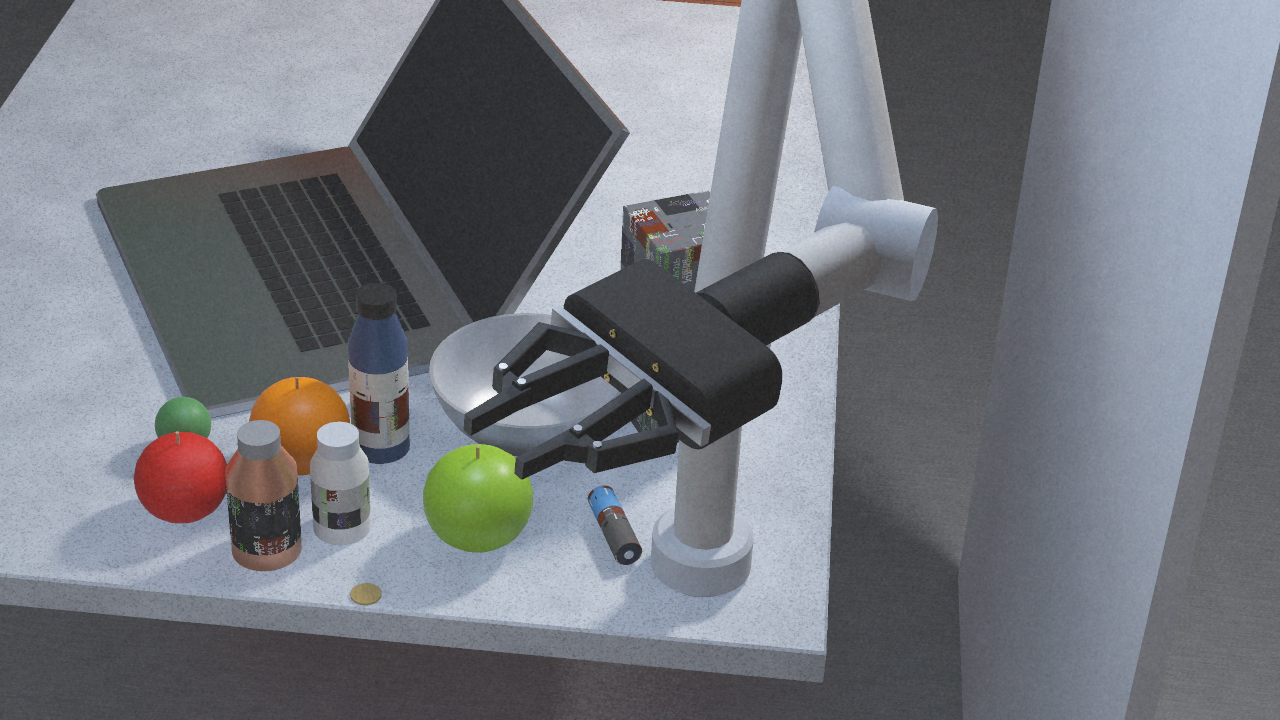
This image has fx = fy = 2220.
Looking at this photo, what's the depth of the bottle at (263, 499) (m)?

approximately 1.57 m

Looking at this photo, what's the depth of the battery at (614, 525) (m)?

approximately 1.63 m

Looking at this photo, what's the depth of the ball at (183, 417) (m)?

approximately 1.69 m

